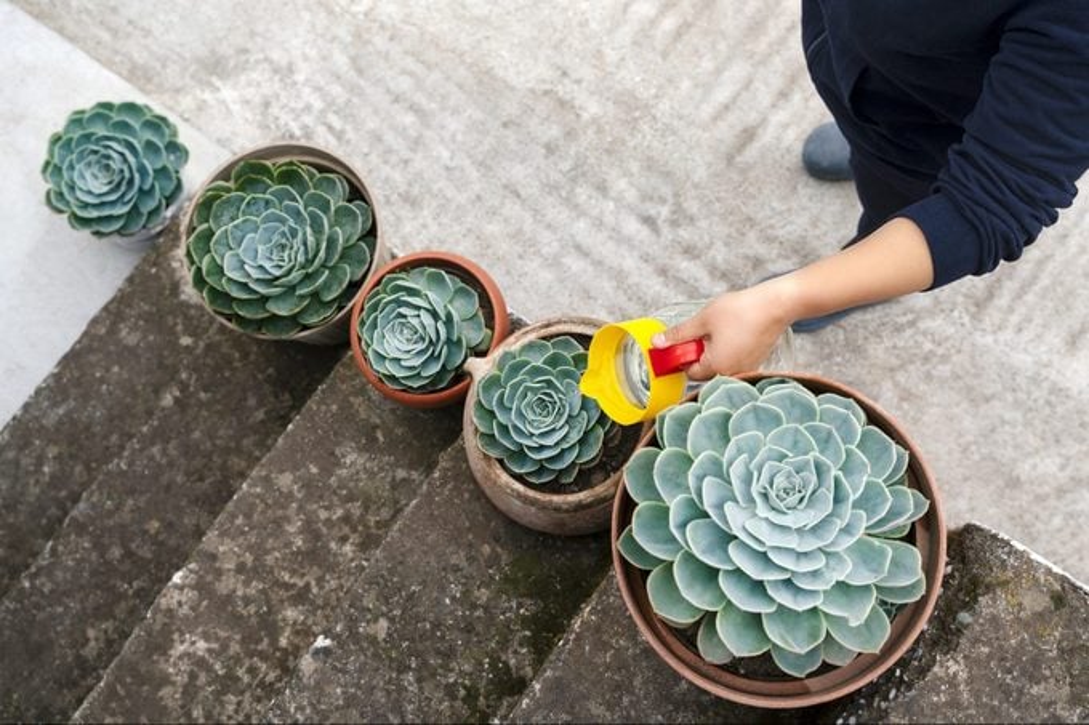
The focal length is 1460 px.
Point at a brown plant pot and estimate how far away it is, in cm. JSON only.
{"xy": [788, 684], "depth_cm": 136.7}
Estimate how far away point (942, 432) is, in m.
2.012
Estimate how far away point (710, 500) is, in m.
1.262
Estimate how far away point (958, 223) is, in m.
1.278
